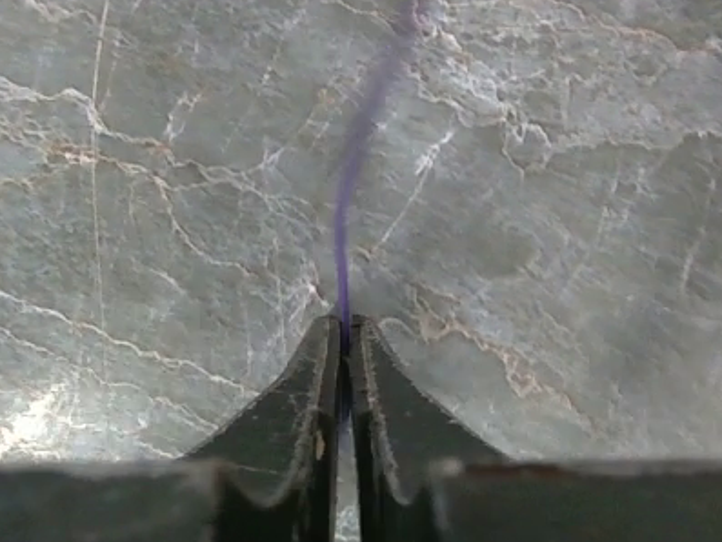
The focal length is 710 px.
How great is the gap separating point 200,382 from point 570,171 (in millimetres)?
92

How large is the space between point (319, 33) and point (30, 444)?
0.108 meters

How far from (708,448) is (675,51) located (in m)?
0.089

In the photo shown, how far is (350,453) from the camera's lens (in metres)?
0.083

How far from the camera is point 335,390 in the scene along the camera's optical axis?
10.4 cm

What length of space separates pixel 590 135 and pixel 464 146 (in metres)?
0.028

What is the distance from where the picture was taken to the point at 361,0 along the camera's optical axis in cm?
15.3

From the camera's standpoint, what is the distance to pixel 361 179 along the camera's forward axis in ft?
0.504

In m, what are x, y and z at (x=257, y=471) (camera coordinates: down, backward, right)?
(0.021, -0.076, -0.011)

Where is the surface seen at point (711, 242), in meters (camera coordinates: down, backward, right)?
(-0.006, -0.158, 0.078)

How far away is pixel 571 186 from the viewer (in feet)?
0.513

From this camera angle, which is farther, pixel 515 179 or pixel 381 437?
pixel 515 179

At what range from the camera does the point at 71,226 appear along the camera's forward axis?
150 millimetres

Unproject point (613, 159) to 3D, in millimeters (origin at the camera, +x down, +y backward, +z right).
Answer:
(-25, -157, 56)

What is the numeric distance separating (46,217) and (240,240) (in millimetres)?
42

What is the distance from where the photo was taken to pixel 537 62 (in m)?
0.155

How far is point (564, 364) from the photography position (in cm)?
15.7

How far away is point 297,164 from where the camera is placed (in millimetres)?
153

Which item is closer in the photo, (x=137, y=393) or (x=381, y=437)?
(x=381, y=437)

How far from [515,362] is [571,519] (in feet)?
0.413
